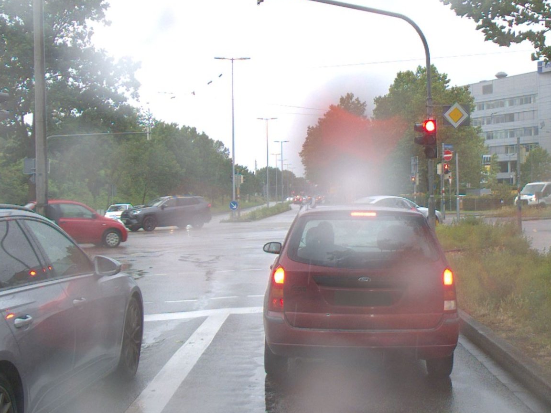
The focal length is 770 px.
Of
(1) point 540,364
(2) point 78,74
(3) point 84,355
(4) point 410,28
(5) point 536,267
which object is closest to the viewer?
(3) point 84,355

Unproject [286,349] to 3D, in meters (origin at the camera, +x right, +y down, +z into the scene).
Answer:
(0.09, 1.06, 5.99)

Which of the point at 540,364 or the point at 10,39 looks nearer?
the point at 540,364

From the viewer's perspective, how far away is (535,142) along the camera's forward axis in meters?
7.00

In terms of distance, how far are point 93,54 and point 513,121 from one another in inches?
2394

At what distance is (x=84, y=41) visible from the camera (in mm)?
69495

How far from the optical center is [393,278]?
6.02 meters

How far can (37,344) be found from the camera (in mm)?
7417

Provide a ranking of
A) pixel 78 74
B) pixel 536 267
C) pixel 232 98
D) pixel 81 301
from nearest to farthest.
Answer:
pixel 81 301 < pixel 536 267 < pixel 232 98 < pixel 78 74

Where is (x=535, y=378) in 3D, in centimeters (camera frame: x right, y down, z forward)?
(223, 141, 648)

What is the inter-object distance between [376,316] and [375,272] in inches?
12.8

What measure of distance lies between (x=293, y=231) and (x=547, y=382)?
2573 mm

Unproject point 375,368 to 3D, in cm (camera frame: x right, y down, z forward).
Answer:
(78, 120, 596)

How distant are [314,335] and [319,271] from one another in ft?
1.56

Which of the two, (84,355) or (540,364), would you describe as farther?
(540,364)

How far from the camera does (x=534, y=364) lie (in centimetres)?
675

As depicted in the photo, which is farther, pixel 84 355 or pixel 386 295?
pixel 386 295

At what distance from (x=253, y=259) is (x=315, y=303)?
0.60 m

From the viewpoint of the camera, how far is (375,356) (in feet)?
19.5

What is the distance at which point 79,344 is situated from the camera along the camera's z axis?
497cm

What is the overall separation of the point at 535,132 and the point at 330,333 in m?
2.72

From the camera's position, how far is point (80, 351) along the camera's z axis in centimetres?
502

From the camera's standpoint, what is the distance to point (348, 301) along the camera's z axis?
6.03 metres
